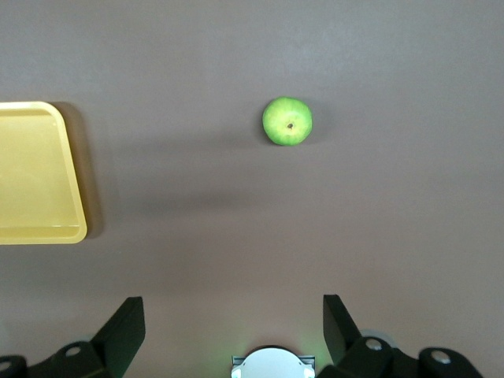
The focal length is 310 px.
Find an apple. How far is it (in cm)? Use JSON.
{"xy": [286, 116], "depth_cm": 45.2}
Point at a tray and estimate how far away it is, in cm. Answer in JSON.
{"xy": [41, 205], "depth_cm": 58.6}
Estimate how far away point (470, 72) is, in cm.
48.2
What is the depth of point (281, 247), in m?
0.60
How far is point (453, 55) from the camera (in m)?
0.47
